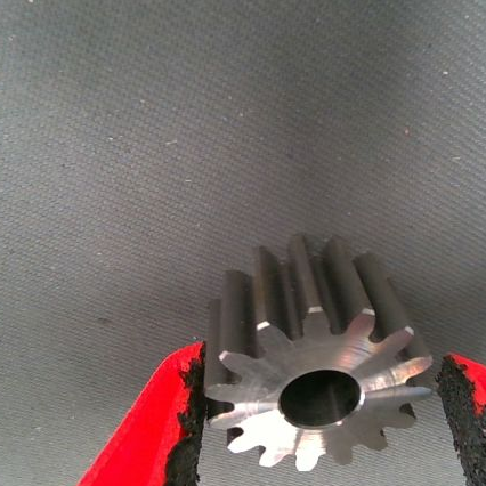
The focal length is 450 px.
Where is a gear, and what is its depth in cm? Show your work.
Pixel: (318, 362)
Endpoints: (207, 350), (431, 357)
Size in pixels = √((431 − 207)² + (357 − 350)²) = 224 px
True size ≈ 4.1 cm
Depth = focal length × true size ÷ size in pixels = 450 × 4.1 ÷ 224 = 8.2 cm
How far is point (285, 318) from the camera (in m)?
0.077
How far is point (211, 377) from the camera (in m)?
0.077
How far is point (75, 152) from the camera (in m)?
0.078
